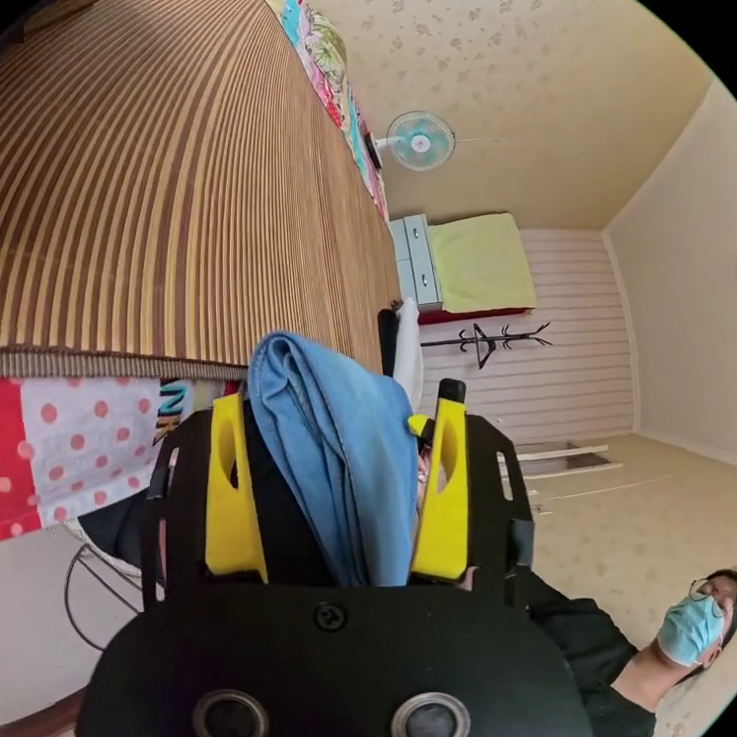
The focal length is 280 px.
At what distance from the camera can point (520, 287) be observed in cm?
251.3

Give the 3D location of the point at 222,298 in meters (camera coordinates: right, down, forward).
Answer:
(-0.124, -0.063, 0.215)

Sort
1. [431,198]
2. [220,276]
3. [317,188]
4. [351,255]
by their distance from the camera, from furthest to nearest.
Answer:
1. [431,198]
2. [351,255]
3. [317,188]
4. [220,276]

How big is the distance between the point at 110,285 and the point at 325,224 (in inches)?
19.75

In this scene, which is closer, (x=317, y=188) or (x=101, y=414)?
(x=101, y=414)

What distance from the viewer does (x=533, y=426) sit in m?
2.737

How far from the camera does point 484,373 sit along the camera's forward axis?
114.42 inches

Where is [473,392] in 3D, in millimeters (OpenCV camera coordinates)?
(1145, 238, 2916)

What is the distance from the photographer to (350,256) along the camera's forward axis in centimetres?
71.2

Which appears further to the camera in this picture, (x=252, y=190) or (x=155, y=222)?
(x=252, y=190)

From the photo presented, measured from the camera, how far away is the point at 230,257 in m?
0.231

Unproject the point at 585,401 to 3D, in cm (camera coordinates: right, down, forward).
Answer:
(245.2, 29.0, 258.1)

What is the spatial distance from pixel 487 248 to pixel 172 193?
9.767ft

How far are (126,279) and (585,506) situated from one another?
81.51 inches

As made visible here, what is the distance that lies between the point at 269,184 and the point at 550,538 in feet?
5.562

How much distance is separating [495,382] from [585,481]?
146.1 centimetres

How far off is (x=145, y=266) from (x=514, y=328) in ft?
10.515

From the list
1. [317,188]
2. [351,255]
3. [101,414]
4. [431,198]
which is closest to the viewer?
[101,414]

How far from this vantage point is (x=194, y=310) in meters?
0.181

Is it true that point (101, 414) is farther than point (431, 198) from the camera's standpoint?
No

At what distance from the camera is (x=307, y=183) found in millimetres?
471

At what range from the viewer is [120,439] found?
0.124m

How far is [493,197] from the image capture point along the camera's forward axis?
2.308m
